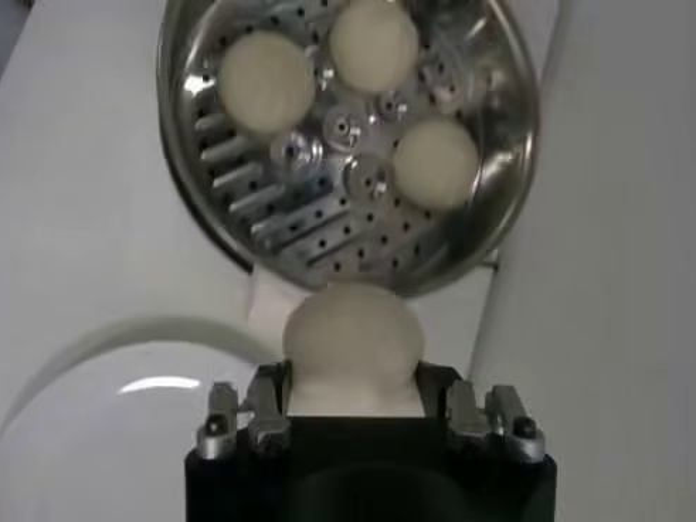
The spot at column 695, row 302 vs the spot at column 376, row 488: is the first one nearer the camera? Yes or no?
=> no
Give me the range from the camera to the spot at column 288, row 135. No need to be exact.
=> 39 centimeters
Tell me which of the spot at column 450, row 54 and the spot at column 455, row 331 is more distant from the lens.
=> the spot at column 455, row 331
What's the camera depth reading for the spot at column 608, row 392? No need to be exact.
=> 42 centimeters
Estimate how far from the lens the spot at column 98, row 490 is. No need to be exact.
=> 45 centimeters
